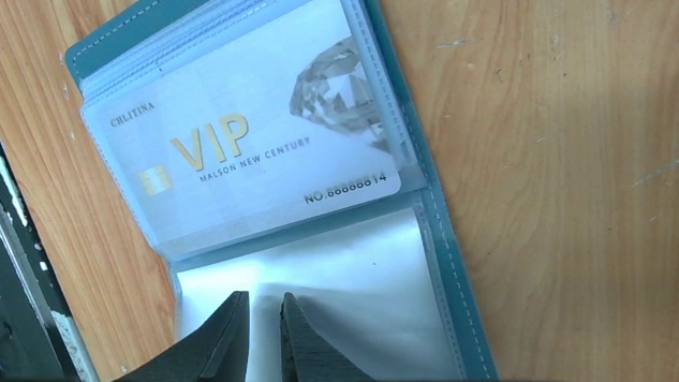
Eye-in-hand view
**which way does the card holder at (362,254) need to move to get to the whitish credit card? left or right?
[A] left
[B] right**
A

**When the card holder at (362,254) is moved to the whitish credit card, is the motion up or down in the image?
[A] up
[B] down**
A

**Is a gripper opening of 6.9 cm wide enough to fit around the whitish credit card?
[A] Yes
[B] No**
A

